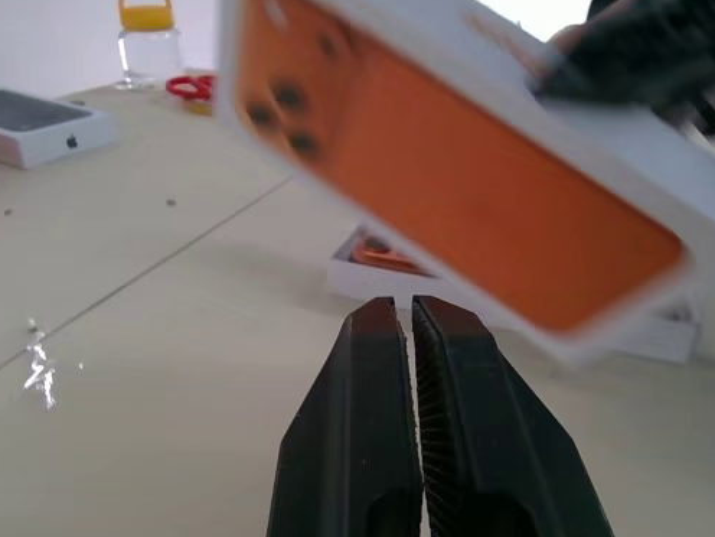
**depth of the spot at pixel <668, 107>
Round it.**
18cm

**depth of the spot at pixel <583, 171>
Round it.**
16cm

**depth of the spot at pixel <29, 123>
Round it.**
49cm

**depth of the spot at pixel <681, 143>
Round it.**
17cm

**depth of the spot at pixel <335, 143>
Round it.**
18cm

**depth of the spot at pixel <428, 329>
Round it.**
8cm

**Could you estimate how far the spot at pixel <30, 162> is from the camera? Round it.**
47cm

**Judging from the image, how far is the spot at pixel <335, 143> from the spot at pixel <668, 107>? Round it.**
11cm

